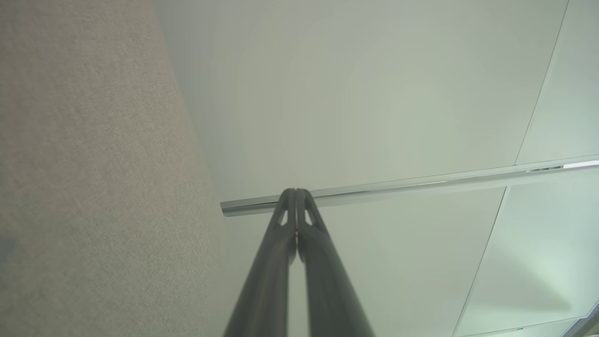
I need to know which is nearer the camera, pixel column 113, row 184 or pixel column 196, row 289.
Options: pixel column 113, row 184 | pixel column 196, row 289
pixel column 113, row 184

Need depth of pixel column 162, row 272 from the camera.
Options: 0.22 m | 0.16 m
0.22 m

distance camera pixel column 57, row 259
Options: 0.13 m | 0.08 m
0.13 m

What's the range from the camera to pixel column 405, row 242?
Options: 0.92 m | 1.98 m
0.92 m

